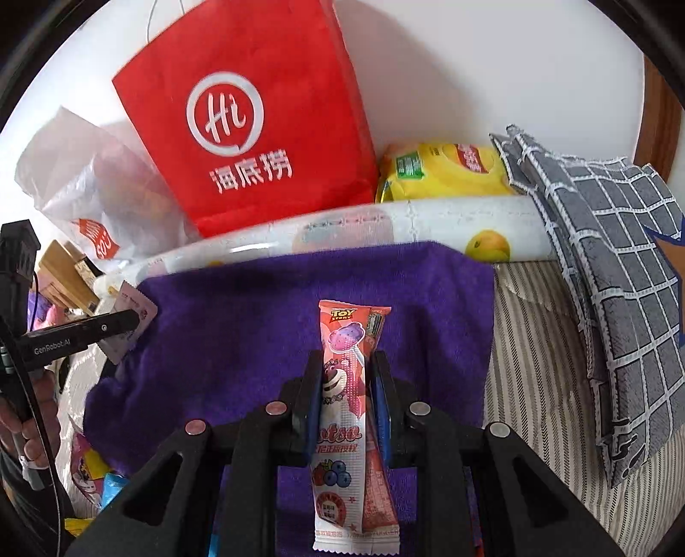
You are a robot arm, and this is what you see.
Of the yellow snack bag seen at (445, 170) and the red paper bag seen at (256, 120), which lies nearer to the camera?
the red paper bag

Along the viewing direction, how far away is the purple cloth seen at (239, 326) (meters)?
~0.215 m

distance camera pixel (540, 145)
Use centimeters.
~15.9 cm

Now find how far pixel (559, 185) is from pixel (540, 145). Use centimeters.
~5.7 cm

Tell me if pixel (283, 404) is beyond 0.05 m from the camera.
yes

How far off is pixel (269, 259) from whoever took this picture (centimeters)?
~21.5 cm

